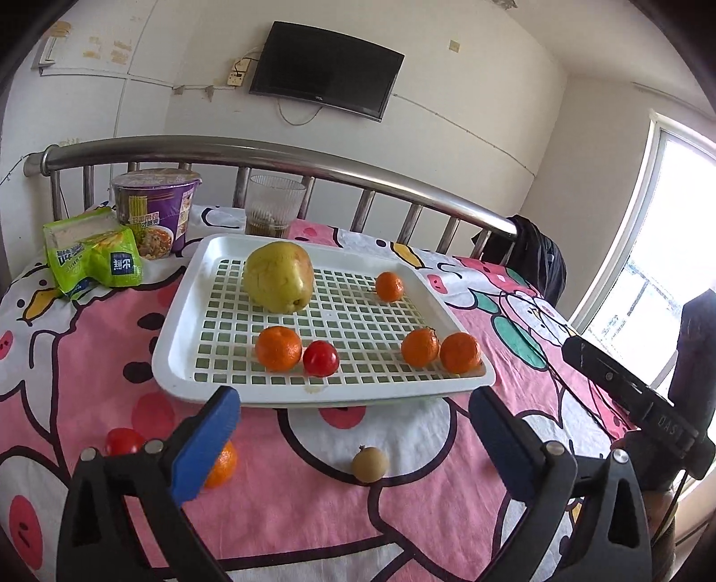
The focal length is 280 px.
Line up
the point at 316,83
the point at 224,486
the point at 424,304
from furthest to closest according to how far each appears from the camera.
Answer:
the point at 316,83
the point at 424,304
the point at 224,486

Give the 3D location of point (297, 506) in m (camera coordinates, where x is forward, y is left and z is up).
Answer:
(0.140, 0.036, -0.126)

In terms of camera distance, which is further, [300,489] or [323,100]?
[323,100]

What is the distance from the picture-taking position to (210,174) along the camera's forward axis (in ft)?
4.138

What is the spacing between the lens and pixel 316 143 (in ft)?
4.419

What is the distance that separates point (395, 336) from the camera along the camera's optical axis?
30.5 centimetres

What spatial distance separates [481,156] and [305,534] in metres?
2.088

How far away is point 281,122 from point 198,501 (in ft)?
5.312

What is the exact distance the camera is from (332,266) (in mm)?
389

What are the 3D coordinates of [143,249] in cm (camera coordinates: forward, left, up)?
(27.1, 26.9, 7.6)

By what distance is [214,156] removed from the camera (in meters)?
0.444

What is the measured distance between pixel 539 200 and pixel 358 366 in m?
2.266

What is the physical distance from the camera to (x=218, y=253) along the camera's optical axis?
323 millimetres

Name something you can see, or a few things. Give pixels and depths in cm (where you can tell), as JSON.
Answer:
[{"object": "glass", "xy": [275, 206]}, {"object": "white tray", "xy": [178, 340], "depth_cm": 18.0}, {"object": "longan", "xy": [368, 464], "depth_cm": 16.2}, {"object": "headrail", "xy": [313, 163], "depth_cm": 51.1}, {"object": "snack bag", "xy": [91, 257]}, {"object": "tomato", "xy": [122, 440]}]

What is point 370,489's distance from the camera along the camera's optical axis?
16.4 centimetres

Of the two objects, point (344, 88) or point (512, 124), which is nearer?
point (344, 88)

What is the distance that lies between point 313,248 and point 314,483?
29.5 cm

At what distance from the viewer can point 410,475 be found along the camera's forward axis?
0.592 feet
